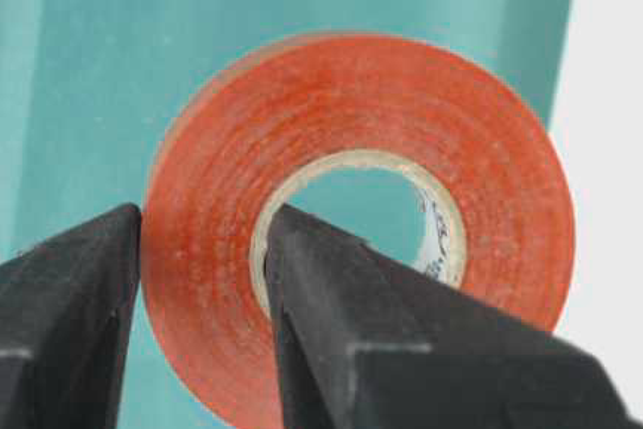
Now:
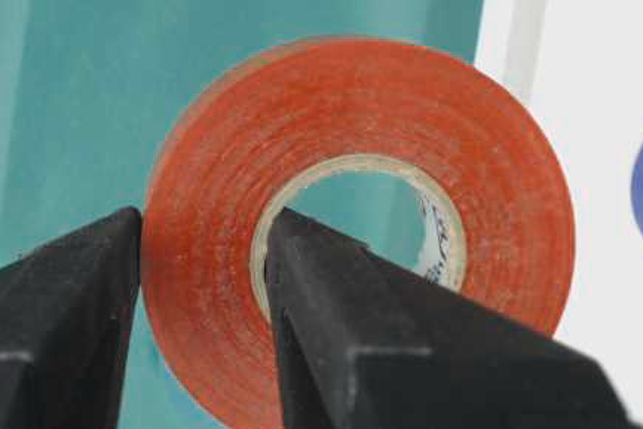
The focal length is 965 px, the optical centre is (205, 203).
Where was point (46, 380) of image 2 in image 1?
on the gripper
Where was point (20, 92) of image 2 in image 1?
[35, 84]
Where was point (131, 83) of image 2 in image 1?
[161, 72]
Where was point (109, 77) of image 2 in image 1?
[136, 66]
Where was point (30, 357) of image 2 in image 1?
on the gripper
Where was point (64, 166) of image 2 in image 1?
[86, 167]
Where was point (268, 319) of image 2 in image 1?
moved
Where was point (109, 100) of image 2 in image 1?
[136, 91]
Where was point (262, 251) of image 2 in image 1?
moved
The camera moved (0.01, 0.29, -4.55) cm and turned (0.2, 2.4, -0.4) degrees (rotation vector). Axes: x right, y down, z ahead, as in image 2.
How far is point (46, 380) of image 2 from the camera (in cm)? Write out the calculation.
Same point in image 1: it moves with the camera, so can't triangulate
Estimated depth ≈ 9.8 cm
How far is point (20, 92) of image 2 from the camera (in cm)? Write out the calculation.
Same point in image 1: (35, 84)
Lens distortion: small
With the camera's turn undone = (35, 84) rotated by (-0.2, -2.4, 0.4) degrees = (-6, 85)
Disparity in x = -6 - 20 = -26 px
Pixels from centre = -6 - 205 = -211 px
Depth = (focal length × move right - pixels from centre × move ahead) / disparity = (965 × 0.01 - (-211) × (-4.55)) / (-26) = (9.65 - 960.05) / (-26) = -950.4 / (-26) = 36.6 cm
